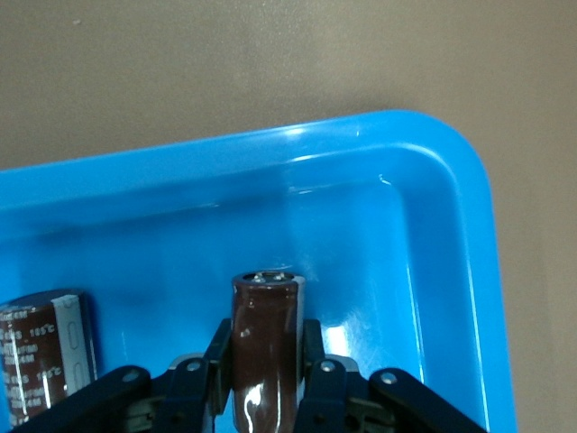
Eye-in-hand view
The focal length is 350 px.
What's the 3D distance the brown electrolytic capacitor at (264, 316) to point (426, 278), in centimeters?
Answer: 7.6
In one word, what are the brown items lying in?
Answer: Tray
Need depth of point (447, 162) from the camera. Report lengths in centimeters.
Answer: 12.9
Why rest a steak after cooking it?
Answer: So it keeps its juices
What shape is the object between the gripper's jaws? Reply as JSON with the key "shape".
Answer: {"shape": "cylinder"}
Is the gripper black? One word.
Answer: Yes
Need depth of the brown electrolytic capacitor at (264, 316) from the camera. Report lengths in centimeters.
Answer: 12.7
